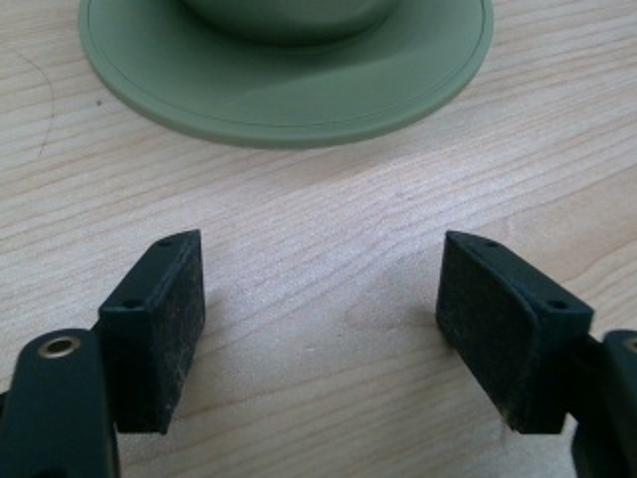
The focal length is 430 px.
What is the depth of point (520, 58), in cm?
15.7
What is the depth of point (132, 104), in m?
0.142
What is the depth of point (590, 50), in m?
0.159
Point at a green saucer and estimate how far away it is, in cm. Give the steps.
Pixel: (239, 92)
Opposite edges: (98, 73), (474, 73)
Size in the image = 474 - 98 = 376 px
Actual size: about 12.9 cm
Depth = focal length * actual size / size in the image = 430 * 12.9 / 376 = 14.8 cm
